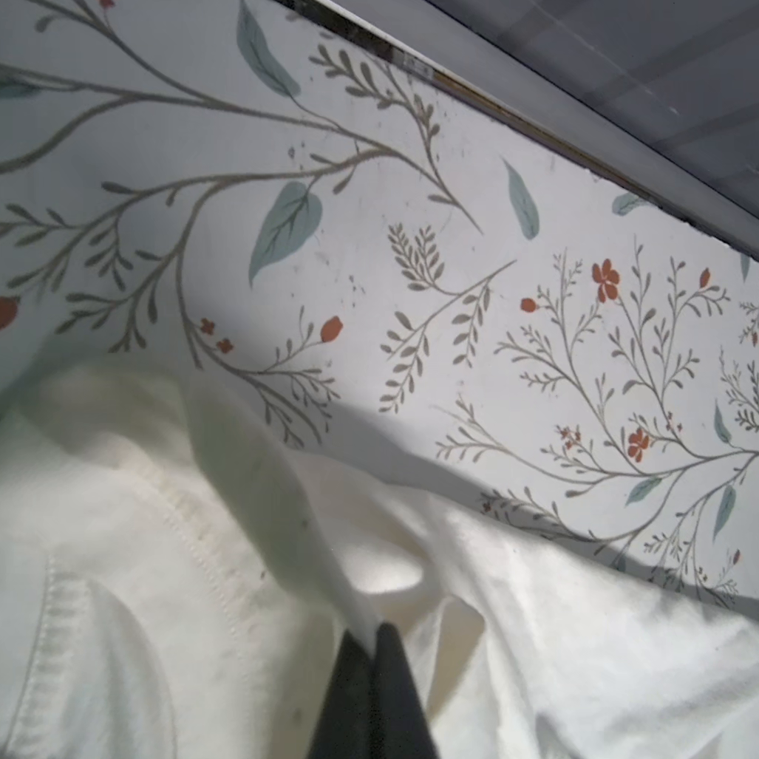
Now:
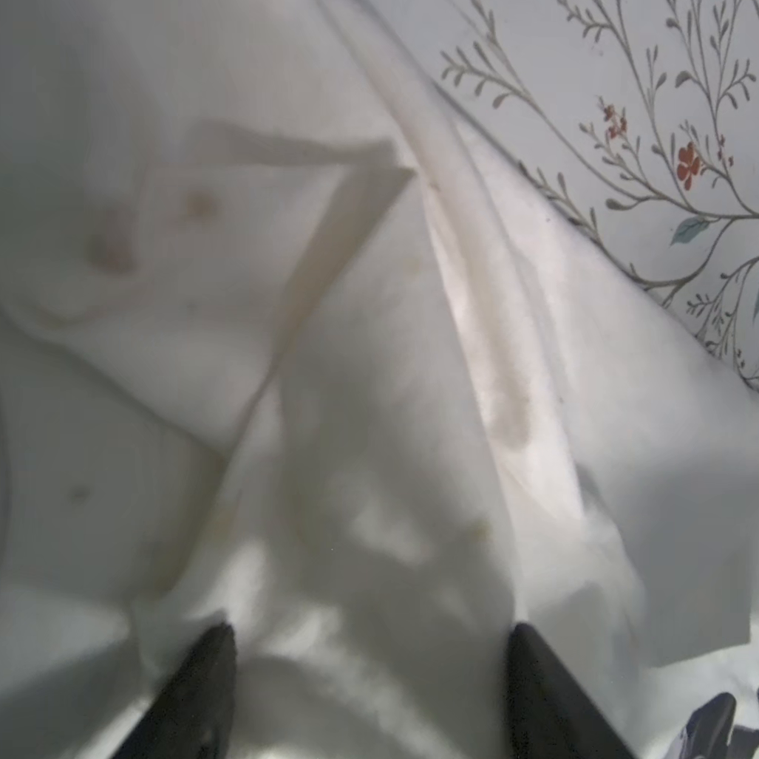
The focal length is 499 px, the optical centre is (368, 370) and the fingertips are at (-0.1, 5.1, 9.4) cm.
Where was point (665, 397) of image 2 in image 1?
[622, 639]
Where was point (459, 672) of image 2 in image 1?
out of view
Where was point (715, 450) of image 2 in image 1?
[675, 669]
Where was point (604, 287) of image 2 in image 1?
[563, 574]
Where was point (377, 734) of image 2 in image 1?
out of view
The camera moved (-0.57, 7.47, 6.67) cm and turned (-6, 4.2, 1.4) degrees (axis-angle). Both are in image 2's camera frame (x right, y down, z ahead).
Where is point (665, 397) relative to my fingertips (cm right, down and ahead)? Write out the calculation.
Match in image 1: (622, 639)
Lens distortion: small, but non-square pixels can throw off triangulation
Depth ~ 17.5 cm
Right of the camera = (x - centre x) * depth / focal length = (665 - 368) * 17.5 / 499 = 10.4 cm
Down from the camera = (y - centre y) * depth / focal length = (397 - 370) * 17.5 / 499 = 0.9 cm
Offset = (right, down, depth) - fingertips = (10.4, 0.9, 17.5) - (-0.1, 5.1, 9.4) = (10.5, -4.2, 8.1) cm
Between the fingers? no
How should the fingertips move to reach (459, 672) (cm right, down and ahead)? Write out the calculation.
Match in image 1: out of view, so can't triangulate
Depth ~ 9.2 cm
Right of the camera ~ 1.7 cm
Down from the camera ~ 5.2 cm
Offset = (right, down, depth) - fingertips = (1.7, 5.2, 9.2) - (-0.1, 5.1, 9.4) = (1.8, 0.1, -0.2) cm
Between the fingers? yes
